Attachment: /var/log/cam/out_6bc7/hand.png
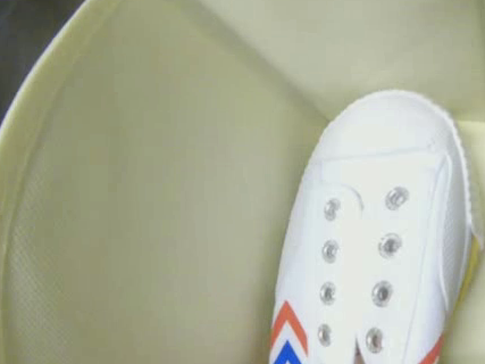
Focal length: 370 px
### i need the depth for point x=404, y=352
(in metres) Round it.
About 0.10 m

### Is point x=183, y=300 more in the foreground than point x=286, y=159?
Yes

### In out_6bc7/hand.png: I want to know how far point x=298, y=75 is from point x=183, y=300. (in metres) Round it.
About 0.13 m

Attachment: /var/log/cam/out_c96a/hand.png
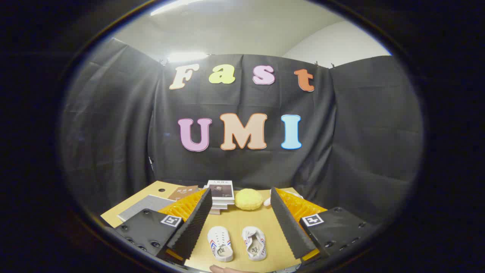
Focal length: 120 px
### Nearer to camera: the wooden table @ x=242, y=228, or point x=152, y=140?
The wooden table @ x=242, y=228

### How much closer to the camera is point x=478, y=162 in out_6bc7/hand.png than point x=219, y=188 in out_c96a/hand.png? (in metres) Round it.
0.51 m

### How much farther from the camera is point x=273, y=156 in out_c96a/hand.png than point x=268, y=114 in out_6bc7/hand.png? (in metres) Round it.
0.77 m

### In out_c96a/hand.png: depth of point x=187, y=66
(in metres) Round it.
About 0.90 m

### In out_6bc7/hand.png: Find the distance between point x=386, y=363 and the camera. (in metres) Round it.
About 0.10 m

